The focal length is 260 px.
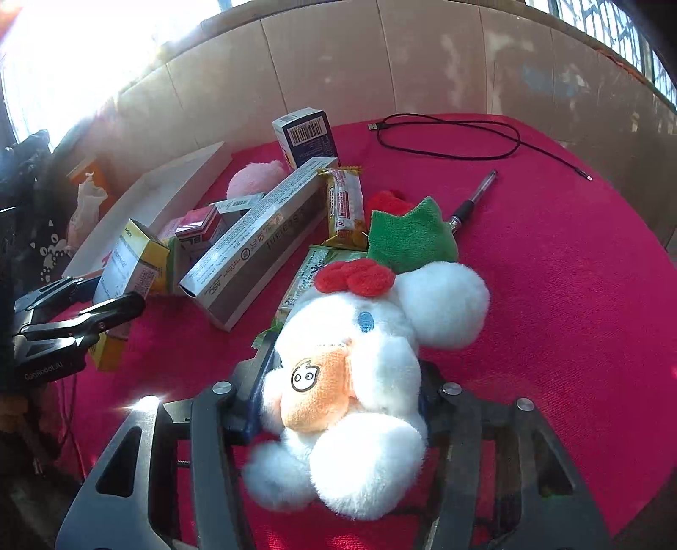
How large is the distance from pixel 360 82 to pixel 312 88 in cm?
8.5

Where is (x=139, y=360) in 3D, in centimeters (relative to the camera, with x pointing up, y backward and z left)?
(-7.3, -17.2, 17.1)

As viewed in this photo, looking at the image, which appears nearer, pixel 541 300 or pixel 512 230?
pixel 541 300

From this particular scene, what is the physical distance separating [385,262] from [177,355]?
167 millimetres

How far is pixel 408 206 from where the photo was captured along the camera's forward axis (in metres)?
0.16

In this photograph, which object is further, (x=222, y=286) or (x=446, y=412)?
(x=222, y=286)

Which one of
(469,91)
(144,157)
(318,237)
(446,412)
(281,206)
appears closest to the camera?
(446,412)

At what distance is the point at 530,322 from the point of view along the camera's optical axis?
0.13 m

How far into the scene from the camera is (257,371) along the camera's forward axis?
0.09 metres

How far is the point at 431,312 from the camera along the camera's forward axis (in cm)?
8.9

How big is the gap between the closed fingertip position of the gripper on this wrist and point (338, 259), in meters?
0.07

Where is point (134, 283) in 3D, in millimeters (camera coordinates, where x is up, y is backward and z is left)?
(-5, -143, 140)

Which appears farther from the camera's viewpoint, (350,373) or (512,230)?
(512,230)

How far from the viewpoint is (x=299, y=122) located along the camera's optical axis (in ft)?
0.75

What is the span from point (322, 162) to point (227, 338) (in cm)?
16.9

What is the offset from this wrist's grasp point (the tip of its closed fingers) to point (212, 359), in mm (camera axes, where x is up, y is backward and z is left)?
(-21, -33, 87)

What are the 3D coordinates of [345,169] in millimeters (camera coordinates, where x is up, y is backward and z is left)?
(89, -206, -9)

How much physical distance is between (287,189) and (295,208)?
0.02 metres

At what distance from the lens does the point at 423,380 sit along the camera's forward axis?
8.5 cm

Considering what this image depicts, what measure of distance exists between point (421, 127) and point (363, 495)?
44.2 centimetres

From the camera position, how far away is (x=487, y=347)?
0.417 feet

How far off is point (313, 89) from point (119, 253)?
403mm

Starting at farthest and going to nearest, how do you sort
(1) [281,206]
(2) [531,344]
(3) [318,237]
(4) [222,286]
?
(3) [318,237] → (1) [281,206] → (4) [222,286] → (2) [531,344]

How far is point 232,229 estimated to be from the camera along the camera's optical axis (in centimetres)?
18.1

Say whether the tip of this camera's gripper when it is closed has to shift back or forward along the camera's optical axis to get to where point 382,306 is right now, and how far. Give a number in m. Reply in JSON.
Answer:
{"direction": "back", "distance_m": 0.032}

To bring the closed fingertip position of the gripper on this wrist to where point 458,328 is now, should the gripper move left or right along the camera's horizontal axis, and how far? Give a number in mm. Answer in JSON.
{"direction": "right", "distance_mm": 43}

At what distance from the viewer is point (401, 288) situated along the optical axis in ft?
0.33
